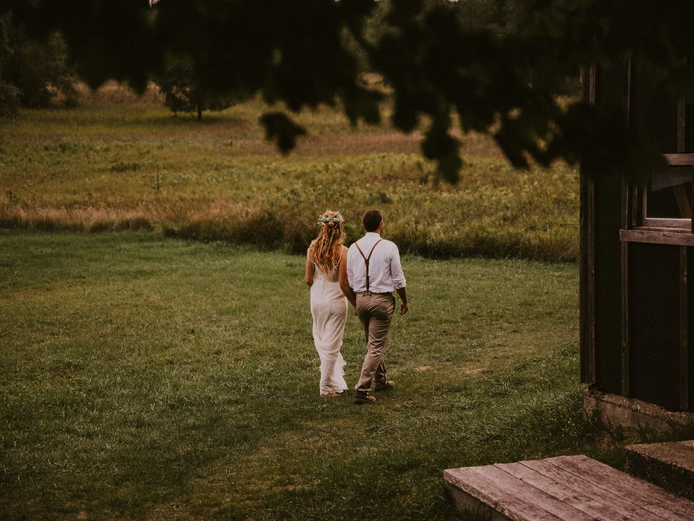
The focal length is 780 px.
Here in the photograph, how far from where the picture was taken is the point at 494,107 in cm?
225

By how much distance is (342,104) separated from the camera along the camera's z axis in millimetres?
2253

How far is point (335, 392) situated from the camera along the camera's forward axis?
9.11 m

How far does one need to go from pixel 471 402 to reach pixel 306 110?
662 cm

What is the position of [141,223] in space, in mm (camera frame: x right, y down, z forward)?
(-7380, -1329, 27962)

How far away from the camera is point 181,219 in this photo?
2700cm

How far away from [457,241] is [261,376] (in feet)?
37.5

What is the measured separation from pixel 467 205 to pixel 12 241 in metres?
14.5

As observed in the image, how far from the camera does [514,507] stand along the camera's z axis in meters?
4.33

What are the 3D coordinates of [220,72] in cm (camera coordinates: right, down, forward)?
(-35, -52, 215)

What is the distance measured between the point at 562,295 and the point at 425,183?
19.2 metres

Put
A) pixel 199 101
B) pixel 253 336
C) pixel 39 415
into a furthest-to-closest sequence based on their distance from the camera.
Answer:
pixel 253 336 → pixel 39 415 → pixel 199 101

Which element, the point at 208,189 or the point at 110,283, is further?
the point at 208,189

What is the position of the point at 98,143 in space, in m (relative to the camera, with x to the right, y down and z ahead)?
(-18.83, -8.90, 59.23)

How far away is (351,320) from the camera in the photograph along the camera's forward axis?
13.3 metres

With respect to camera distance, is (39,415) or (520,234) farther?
(520,234)

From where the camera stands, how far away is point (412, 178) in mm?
35599

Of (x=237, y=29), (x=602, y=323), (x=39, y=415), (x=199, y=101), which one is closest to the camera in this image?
(x=237, y=29)

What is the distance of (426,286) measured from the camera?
1609 cm

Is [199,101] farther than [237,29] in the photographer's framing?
Yes

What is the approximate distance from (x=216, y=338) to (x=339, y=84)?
1025 cm

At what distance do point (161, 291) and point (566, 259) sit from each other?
968 centimetres

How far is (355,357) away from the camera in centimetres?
1091
